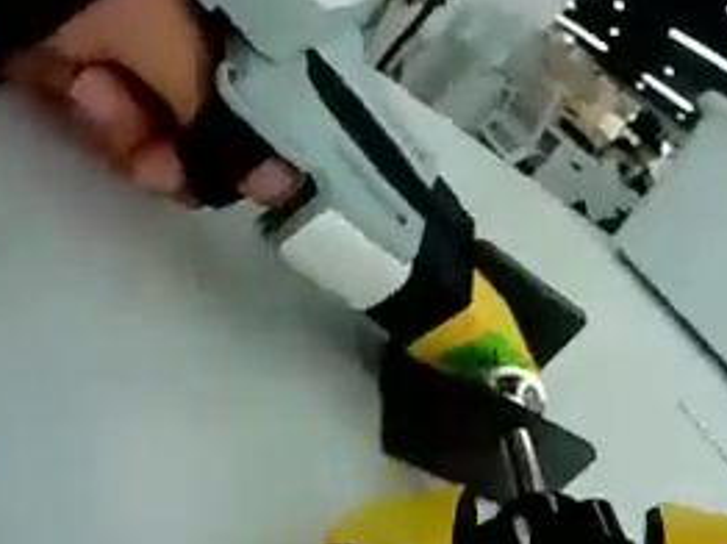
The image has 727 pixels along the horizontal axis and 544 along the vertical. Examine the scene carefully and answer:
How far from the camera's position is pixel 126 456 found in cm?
10.2

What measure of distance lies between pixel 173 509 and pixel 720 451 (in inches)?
15.04

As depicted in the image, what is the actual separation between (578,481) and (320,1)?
185 mm

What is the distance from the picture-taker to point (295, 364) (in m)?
0.160

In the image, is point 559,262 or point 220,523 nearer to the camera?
point 220,523

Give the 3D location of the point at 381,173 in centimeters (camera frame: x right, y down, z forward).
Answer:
(0.5, -2.8, 16.8)

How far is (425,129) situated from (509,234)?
169 millimetres

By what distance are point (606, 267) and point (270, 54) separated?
622 millimetres

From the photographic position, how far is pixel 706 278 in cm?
66.0

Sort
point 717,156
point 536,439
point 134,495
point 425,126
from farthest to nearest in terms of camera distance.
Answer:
point 717,156, point 425,126, point 536,439, point 134,495

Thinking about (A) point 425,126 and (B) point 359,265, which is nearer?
(B) point 359,265

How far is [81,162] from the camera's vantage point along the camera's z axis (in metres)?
0.159

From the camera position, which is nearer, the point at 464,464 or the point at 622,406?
the point at 464,464

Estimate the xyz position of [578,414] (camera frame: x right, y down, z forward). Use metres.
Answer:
(0.095, 0.068, 0.251)

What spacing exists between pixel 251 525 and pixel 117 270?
0.069 m

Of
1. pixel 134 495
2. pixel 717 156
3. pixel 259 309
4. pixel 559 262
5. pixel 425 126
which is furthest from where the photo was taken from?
pixel 717 156

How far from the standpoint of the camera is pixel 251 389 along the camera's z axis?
141 mm

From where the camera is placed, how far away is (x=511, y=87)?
3390mm

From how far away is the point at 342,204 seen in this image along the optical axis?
0.134 meters

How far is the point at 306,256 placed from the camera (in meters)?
0.141

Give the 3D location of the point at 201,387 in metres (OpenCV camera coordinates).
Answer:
(-0.039, 0.026, 0.131)

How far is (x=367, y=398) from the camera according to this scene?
0.168m
